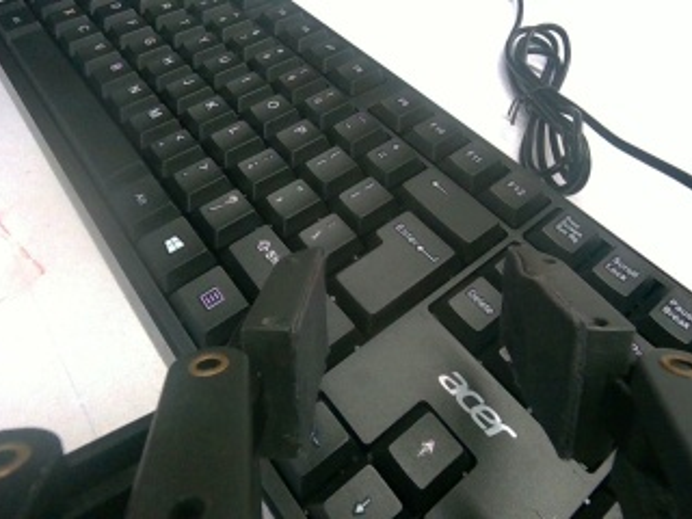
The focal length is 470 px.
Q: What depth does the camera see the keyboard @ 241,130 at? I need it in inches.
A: 6.8 in
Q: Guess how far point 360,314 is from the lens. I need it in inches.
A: 5.2 in
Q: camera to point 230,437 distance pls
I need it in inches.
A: 2.2 in
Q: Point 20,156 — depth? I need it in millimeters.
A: 198 mm
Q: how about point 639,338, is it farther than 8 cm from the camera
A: yes
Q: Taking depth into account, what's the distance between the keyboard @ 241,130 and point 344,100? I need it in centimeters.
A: 4.1 cm
